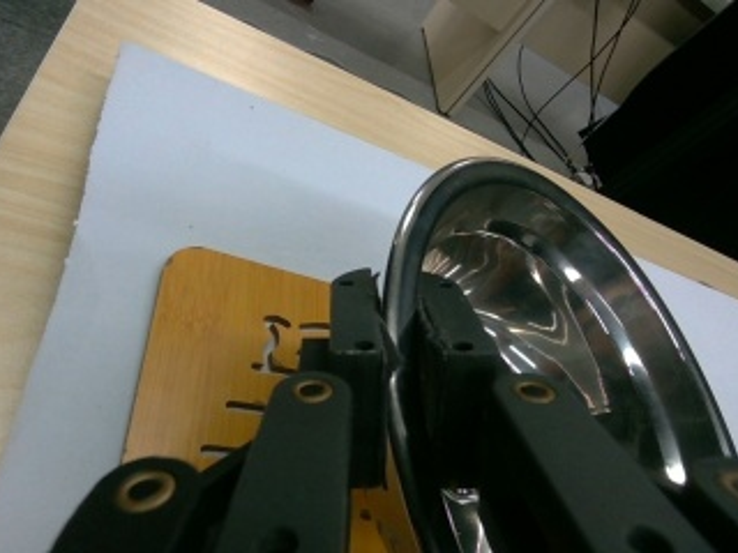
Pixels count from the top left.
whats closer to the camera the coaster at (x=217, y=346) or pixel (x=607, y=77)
The coaster at (x=217, y=346).

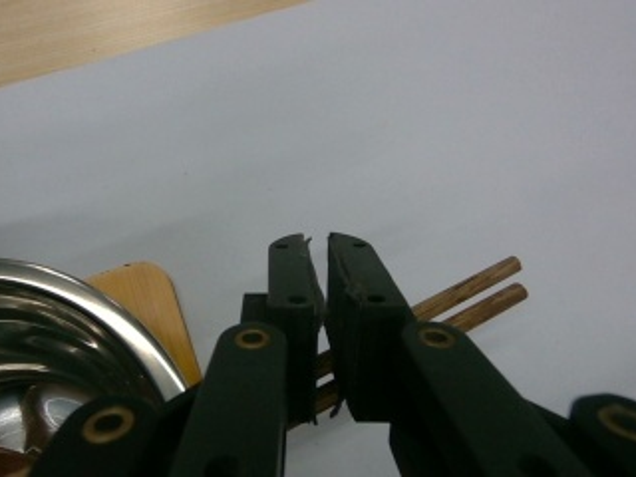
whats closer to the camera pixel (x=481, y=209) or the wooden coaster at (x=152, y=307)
The wooden coaster at (x=152, y=307).

